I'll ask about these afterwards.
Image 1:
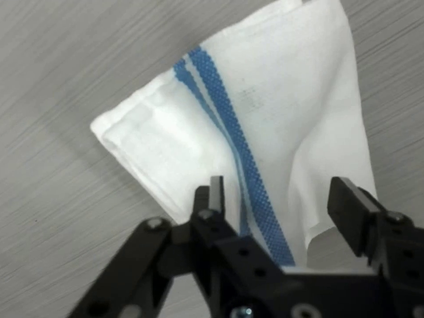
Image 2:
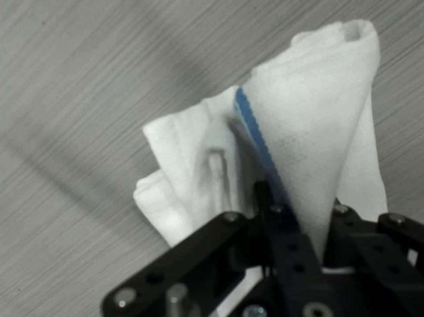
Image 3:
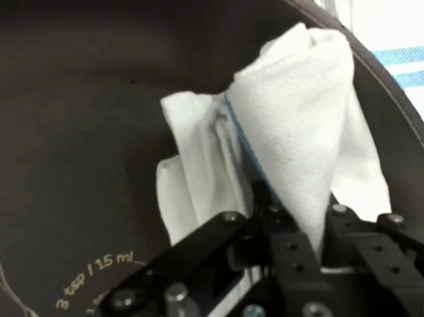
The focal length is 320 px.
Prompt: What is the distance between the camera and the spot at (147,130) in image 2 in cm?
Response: 16.7 centimetres.

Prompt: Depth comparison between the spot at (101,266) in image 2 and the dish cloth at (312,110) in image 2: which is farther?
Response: The spot at (101,266) in image 2.

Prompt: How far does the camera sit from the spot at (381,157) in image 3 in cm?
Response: 16.6 centimetres.

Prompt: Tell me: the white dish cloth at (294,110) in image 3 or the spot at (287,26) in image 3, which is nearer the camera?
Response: The white dish cloth at (294,110) in image 3.

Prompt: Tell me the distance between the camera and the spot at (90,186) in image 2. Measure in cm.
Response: 18.9 centimetres.

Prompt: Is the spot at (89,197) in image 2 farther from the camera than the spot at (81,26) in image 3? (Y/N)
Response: Y.

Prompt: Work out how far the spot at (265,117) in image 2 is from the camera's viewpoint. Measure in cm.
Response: 12.9 centimetres.

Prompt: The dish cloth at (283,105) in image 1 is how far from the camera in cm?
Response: 16.7 centimetres.

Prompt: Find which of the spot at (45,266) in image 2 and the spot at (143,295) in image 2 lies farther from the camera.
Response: The spot at (45,266) in image 2.

